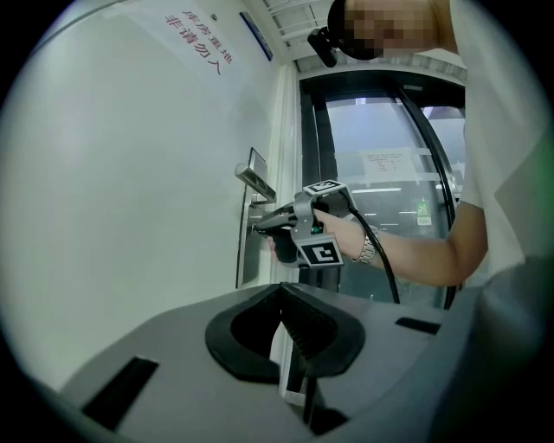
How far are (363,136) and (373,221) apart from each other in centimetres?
56.5

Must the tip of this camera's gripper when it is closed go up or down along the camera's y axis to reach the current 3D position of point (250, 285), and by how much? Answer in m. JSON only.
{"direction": "down", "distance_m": 0.100}

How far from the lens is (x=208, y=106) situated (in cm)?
17.6

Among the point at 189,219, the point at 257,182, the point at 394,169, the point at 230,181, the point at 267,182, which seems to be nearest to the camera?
the point at 189,219

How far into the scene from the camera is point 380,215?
1.924ft

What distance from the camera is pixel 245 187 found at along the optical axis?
28.6 cm

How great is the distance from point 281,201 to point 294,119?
0.404 m

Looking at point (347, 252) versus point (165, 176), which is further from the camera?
point (347, 252)

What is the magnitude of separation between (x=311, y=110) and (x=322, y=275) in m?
1.176

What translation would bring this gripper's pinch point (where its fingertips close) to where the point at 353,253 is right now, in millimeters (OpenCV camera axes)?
(101, -7, 60)

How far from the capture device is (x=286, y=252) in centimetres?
22.9

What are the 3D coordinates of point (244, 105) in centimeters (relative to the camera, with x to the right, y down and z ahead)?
(-8.5, -29.9, 26.7)

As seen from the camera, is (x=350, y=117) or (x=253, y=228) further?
(x=350, y=117)

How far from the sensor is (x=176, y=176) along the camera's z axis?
14.6cm

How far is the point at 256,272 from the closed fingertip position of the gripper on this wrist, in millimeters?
215

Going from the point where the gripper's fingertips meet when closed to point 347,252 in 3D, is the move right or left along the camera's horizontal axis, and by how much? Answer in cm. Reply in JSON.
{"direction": "right", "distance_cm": 9.3}

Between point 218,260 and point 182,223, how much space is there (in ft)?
0.299

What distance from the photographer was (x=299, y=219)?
0.203 meters

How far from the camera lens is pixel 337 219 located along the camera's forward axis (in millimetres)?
197

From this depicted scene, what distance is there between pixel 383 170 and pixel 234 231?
832 mm

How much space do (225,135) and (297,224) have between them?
8.76 inches

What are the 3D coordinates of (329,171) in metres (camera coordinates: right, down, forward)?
(0.318, -0.302, 0.745)

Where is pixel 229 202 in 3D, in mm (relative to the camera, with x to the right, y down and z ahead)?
(-92, -36, 244)

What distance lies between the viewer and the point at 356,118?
718 millimetres

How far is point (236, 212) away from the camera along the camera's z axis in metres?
0.262

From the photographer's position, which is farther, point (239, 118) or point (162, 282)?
point (239, 118)

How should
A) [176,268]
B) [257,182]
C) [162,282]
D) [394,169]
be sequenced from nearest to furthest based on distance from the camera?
[162,282] → [176,268] → [257,182] → [394,169]
